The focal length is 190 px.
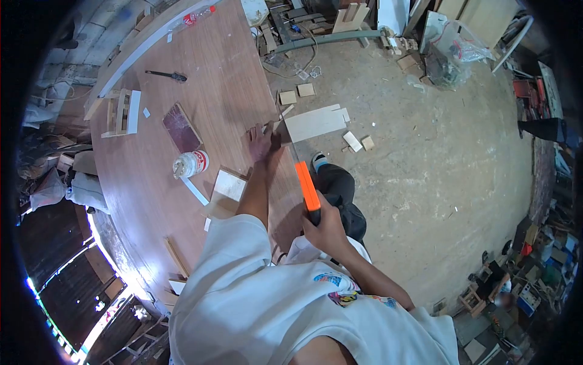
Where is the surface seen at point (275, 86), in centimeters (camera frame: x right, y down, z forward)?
(-19.3, -74.4, 120.5)

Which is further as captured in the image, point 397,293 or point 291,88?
point 291,88

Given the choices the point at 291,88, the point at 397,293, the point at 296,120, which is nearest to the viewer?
the point at 397,293

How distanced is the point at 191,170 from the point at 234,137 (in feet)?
0.604

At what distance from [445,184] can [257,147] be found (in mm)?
1728

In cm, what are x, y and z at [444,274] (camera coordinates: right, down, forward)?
(190.6, 114.4, 176.1)

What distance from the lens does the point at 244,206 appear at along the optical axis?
0.359 meters

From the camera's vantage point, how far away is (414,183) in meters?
1.401

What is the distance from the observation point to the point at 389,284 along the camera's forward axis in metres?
0.329

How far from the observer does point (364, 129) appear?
128.4 centimetres

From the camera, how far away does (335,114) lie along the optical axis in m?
0.540

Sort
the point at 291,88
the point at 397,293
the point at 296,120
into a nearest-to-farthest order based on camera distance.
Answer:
the point at 397,293 → the point at 296,120 → the point at 291,88

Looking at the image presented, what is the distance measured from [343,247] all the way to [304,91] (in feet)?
3.943

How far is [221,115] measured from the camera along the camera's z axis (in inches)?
22.57

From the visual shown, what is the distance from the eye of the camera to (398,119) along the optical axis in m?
1.250

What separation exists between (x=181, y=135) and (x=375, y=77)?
1335 mm

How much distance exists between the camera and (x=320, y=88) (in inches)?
47.43

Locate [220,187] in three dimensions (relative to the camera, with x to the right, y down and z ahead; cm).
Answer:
(-28.9, -0.6, 61.8)

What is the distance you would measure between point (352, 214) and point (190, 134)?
61.5cm

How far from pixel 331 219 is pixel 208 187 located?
20.04 inches

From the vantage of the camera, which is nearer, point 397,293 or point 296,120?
point 397,293

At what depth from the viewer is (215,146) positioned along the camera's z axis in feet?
1.974
